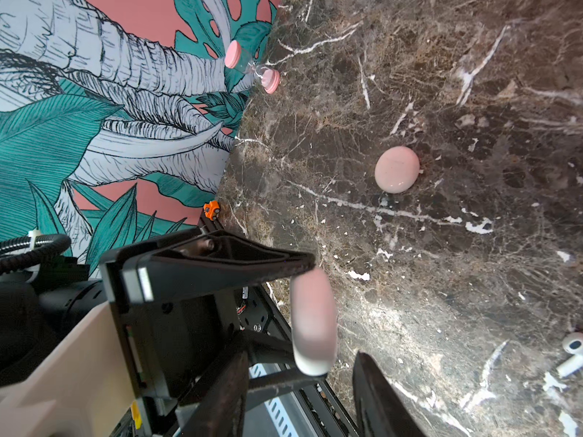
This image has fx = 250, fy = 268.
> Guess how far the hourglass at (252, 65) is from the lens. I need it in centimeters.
~48.9cm
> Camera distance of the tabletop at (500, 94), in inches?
~8.8in
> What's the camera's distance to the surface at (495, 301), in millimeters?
~204mm
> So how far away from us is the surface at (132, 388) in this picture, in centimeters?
~12.7cm
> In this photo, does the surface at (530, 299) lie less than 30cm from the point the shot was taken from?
yes
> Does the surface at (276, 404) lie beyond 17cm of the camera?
yes
